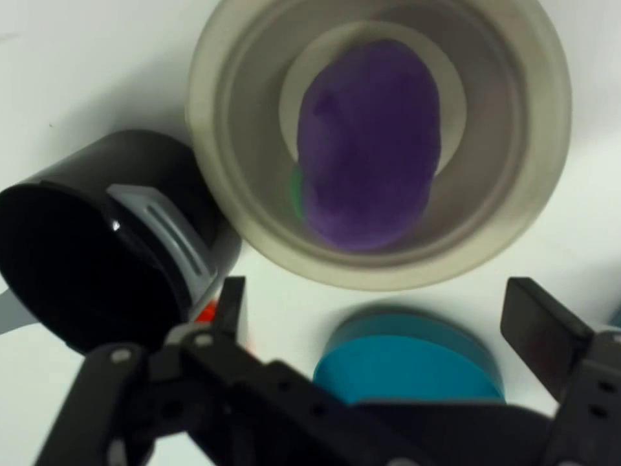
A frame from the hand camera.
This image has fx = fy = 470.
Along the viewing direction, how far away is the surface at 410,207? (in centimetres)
Roughly 19.2 centimeters.

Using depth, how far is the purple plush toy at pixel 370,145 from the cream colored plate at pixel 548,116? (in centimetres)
Roughly 6.5 centimeters.

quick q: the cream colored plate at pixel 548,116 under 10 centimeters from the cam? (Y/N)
N.

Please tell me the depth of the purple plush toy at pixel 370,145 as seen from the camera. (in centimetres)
Roughly 17.4 centimeters.

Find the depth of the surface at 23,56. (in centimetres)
Roughly 26.3 centimeters.

